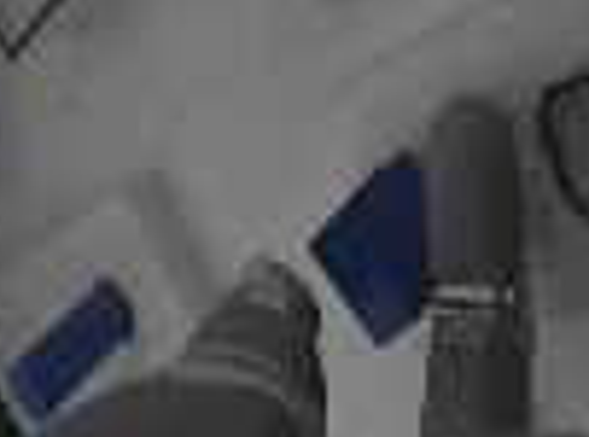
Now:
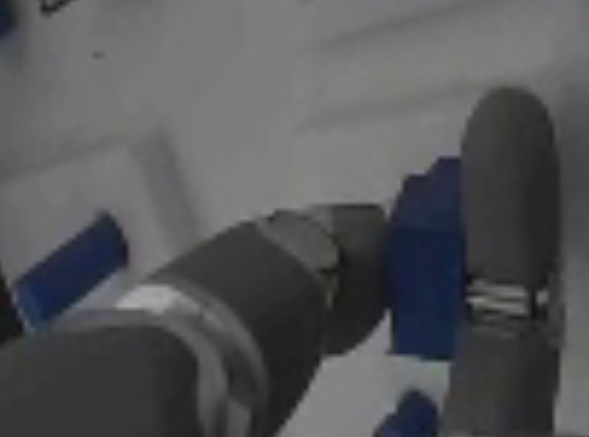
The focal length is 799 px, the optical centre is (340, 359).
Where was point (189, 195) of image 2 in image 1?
[193, 226]
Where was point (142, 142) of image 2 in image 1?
[134, 182]
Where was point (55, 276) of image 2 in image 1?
[52, 360]
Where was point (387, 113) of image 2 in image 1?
[419, 46]
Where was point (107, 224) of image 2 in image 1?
[105, 289]
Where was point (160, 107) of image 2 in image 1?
[150, 137]
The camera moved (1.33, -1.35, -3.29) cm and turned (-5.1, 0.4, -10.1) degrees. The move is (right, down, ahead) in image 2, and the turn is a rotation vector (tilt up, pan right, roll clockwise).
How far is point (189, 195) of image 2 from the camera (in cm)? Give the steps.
Match in image 1: (193, 226)
Lens distortion: too large to triangulate
Depth ≈ 25.2 cm
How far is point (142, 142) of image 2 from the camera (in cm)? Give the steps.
Match in image 1: (134, 182)
Lens distortion: too large to triangulate
Depth ≈ 24.1 cm
